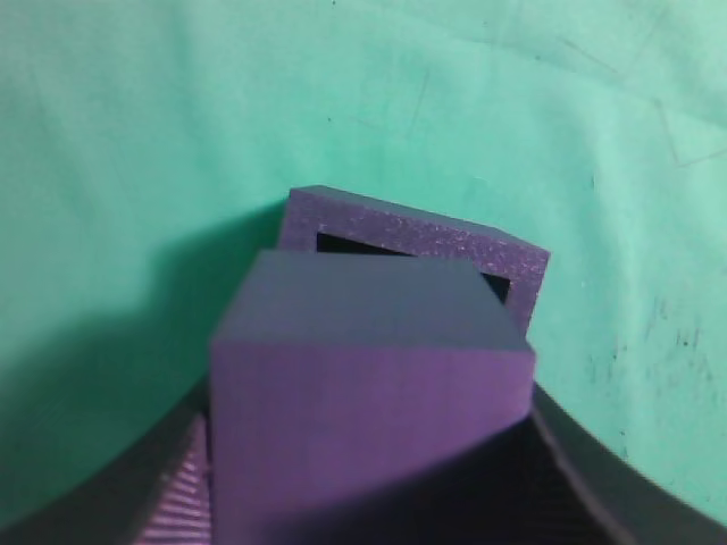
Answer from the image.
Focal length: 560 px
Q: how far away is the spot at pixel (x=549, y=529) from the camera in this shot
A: 2.9 inches
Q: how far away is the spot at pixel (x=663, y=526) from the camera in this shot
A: 2.6 inches
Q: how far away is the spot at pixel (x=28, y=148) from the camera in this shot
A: 9.9 inches
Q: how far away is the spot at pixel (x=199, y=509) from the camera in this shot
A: 2.9 inches
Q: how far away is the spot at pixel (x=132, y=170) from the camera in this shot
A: 9.9 inches
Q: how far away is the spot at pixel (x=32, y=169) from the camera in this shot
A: 10.0 inches
